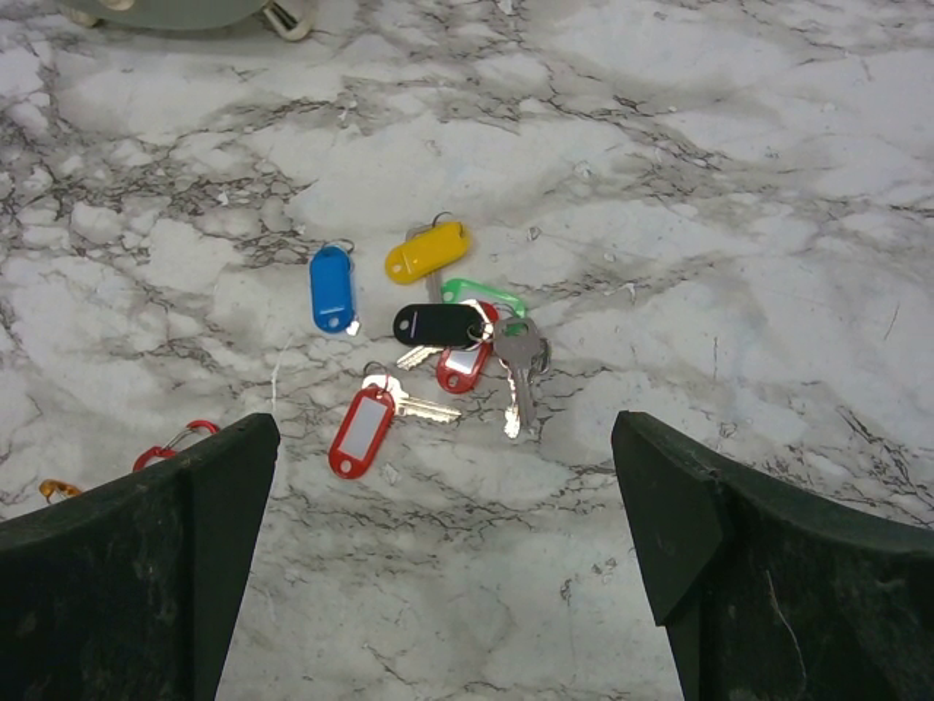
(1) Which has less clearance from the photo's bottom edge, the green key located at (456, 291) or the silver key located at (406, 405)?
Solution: the silver key
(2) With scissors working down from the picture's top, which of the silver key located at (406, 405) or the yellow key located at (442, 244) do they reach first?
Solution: the yellow key
